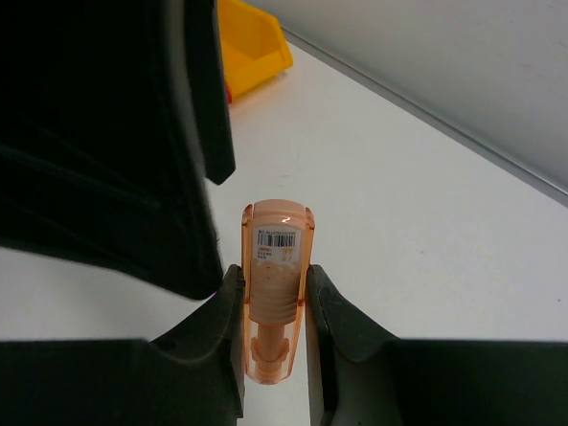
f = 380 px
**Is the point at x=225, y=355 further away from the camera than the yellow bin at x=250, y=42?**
No

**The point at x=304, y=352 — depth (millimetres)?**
340 millimeters

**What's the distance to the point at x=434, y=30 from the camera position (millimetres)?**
516 millimeters

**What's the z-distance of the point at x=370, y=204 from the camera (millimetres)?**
442 millimeters

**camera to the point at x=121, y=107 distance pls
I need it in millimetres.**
72 millimeters

